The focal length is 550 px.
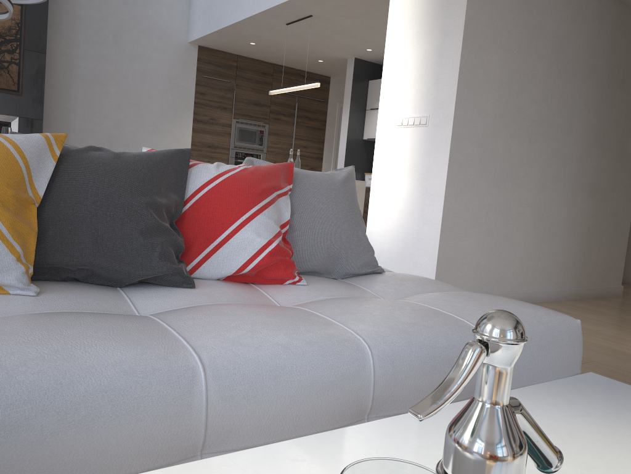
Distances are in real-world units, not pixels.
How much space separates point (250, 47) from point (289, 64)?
0.96 meters

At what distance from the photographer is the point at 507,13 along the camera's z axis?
372 centimetres

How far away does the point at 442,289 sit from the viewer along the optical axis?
6.56 ft

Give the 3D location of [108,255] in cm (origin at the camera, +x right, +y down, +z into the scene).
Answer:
(-55, 5, 146)

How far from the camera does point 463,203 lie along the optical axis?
3.71 meters

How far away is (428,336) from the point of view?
139 cm

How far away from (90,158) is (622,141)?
4.70 meters

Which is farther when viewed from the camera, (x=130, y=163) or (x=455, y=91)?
(x=455, y=91)

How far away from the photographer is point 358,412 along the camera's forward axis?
1241 mm

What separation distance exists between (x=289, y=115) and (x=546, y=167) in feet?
16.0

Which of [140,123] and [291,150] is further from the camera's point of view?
[140,123]

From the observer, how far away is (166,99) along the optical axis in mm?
7271

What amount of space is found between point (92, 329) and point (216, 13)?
6.28 m

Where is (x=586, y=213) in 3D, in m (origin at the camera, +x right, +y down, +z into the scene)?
(2.30, -0.20, 4.63)

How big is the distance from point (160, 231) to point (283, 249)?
40 cm

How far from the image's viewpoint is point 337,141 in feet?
29.3

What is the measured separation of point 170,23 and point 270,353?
23.0 ft

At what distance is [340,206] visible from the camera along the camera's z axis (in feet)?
6.68

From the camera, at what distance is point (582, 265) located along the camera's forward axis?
15.4ft

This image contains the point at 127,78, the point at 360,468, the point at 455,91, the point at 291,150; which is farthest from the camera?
the point at 127,78

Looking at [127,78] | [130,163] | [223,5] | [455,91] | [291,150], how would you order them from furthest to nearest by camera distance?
[127,78] → [223,5] → [291,150] → [455,91] → [130,163]

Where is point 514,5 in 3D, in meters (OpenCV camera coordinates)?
(1.37, -1.59, 3.75)
